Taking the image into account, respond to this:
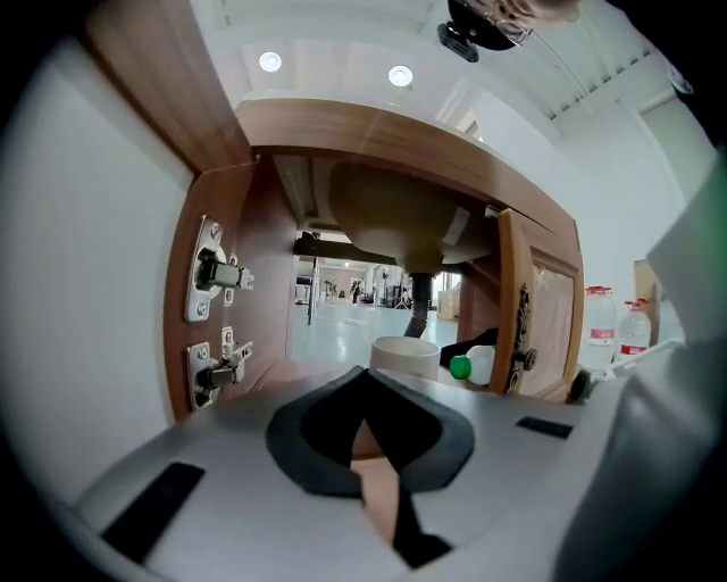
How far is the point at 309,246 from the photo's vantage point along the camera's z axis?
0.462m

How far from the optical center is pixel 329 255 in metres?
0.476

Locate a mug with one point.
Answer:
(406, 357)

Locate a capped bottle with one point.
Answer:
[478,366]

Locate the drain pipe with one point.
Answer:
(422, 298)
